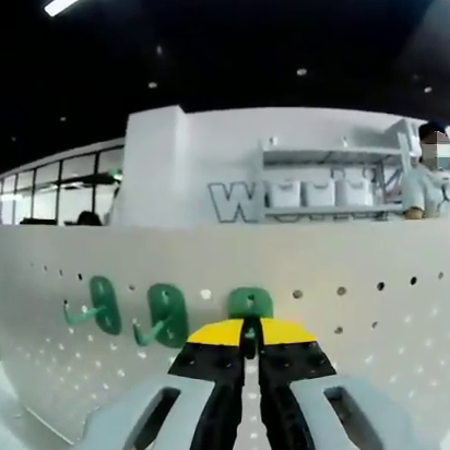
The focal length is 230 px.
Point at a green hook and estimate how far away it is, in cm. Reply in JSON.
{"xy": [249, 303], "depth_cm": 12.1}
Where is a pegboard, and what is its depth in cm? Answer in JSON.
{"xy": [422, 299], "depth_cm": 11.4}
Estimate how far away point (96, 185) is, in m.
3.246
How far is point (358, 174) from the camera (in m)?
2.603
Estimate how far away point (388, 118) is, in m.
2.602
